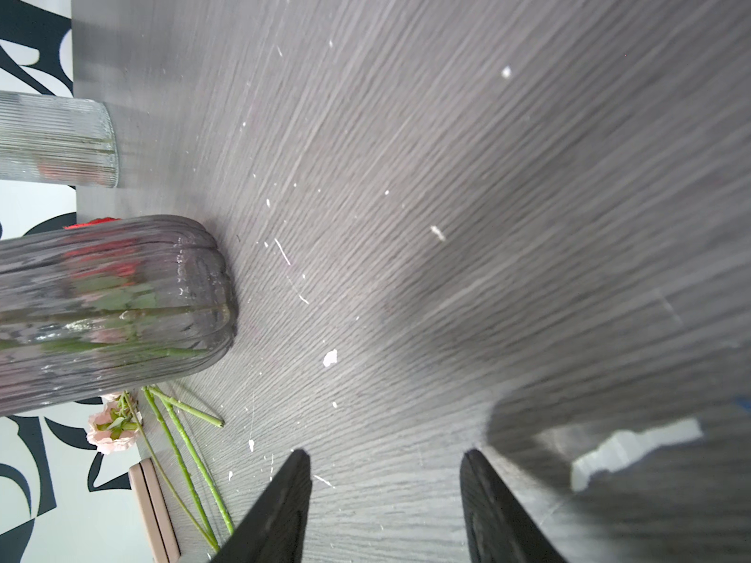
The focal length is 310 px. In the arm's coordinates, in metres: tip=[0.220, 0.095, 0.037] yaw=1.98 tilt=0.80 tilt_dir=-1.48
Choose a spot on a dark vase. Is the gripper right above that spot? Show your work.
Dark vase: at (95, 309)
Going straight down, the gripper lands at: (437, 424)
Gap right in the picture ≈ -0.161 m
Gap up in the picture ≈ 0.022 m
Picture right, in the arm's axes = (cos(yaw), sin(yaw)) = (cos(1.98), sin(1.98)) = (-0.398, 0.917)
Picture up, in the arm's axes = (-sin(yaw), cos(yaw)) = (-0.917, -0.398)
Move = gap right × picture right + gap up × picture up = -0.161 × (-0.398, 0.917) + 0.022 × (-0.917, -0.398) = (0.044, -0.156) m
New position = tip + move = (0.220, 0.095) + (0.044, -0.156) = (0.264, -0.061) m
Length of the move = √(0.044² + (-0.156)²) = 0.162 m
Lined up (within 0.02 m)? 0.162 ≥ 0.02, so no
